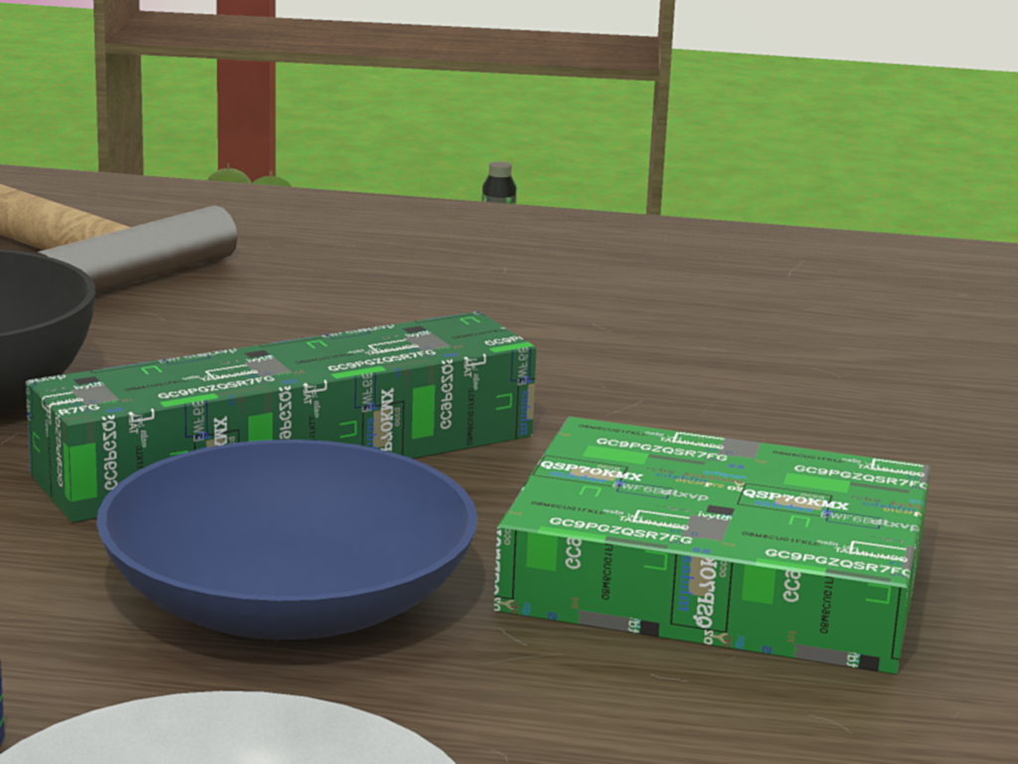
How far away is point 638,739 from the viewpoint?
0.648 m

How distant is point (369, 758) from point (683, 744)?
0.336ft

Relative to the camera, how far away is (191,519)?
2.463 ft

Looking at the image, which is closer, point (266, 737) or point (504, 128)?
point (266, 737)

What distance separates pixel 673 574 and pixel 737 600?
0.074 ft

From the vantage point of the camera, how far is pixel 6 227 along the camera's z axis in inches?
41.86

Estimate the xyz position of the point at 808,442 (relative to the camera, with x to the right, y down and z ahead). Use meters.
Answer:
(0.123, 0.025, 0.872)

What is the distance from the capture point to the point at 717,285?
3.469ft

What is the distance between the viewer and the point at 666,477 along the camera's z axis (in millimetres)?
751

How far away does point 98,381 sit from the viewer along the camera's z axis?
31.37 inches

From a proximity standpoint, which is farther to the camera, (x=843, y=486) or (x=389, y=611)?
(x=843, y=486)

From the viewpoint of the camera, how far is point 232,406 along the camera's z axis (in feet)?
2.590

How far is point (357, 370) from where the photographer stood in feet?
2.684

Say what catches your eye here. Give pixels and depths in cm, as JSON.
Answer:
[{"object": "box", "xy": [283, 398], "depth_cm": 80.0}, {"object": "hammer", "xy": [115, 243], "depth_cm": 100.2}]

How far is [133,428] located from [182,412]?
0.063 feet

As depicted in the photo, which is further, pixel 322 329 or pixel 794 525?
pixel 322 329

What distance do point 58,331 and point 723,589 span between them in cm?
29.8

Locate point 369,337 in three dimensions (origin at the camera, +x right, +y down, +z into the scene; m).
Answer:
(-0.056, -0.018, 0.852)
